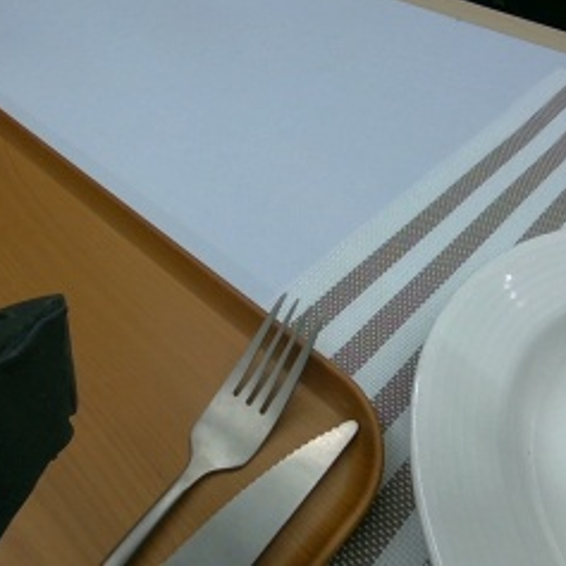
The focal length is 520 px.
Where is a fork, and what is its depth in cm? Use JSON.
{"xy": [232, 428], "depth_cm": 17.6}
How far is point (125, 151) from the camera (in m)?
0.29
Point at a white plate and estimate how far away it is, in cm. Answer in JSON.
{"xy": [533, 497], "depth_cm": 15.3}
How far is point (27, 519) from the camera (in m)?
0.16
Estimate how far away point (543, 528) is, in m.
0.15
